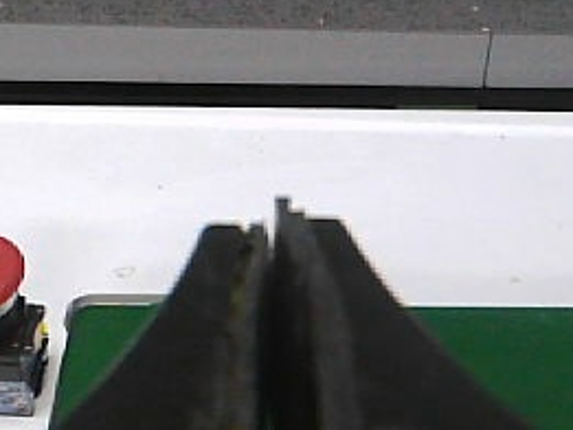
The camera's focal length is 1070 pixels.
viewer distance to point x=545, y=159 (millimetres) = 566
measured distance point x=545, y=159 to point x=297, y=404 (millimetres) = 485
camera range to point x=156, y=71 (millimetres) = 589
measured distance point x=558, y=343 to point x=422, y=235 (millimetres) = 138
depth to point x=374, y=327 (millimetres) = 92
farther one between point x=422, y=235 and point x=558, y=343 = point x=422, y=235
